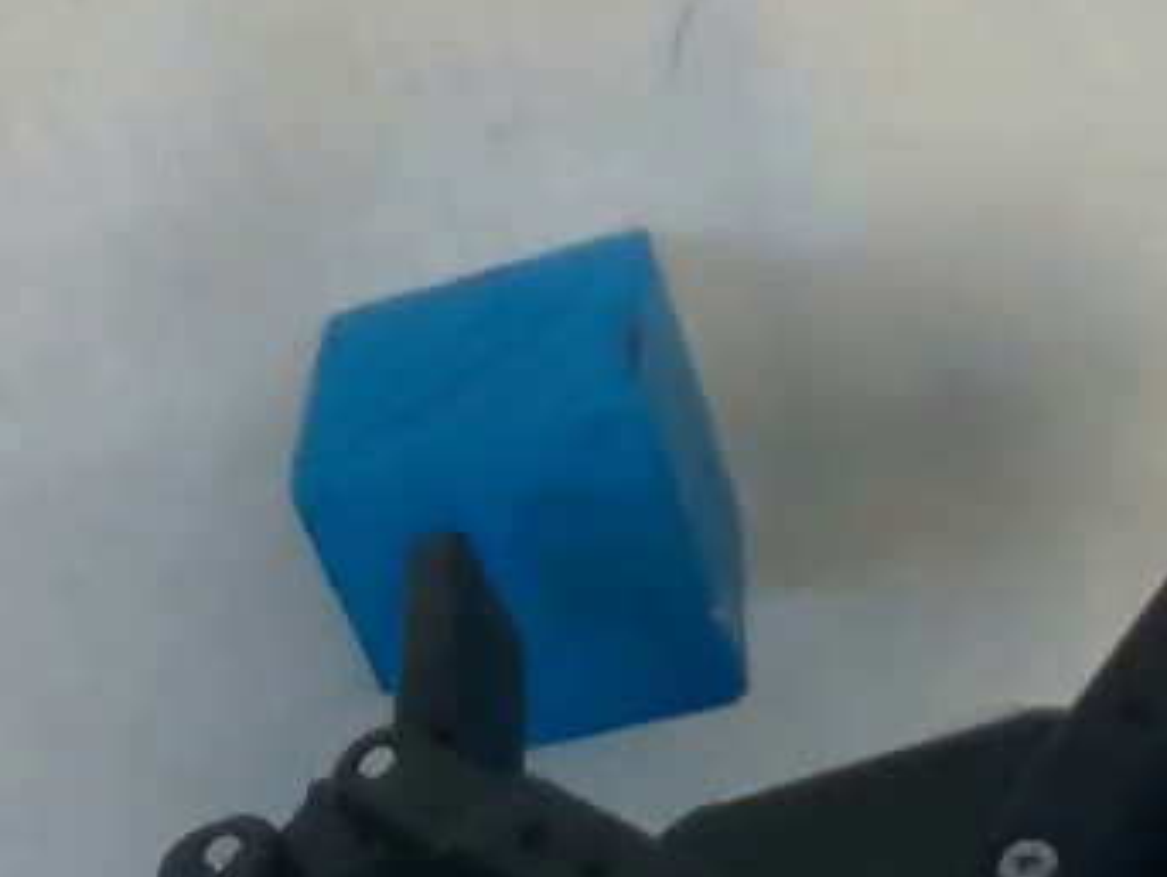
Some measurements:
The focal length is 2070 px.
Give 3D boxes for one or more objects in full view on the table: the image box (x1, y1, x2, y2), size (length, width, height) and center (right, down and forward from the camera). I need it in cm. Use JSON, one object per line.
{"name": "blue cube", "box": [293, 232, 747, 744], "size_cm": [4.9, 4.8, 5.4], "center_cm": [-0.6, 0.6, 28.8]}

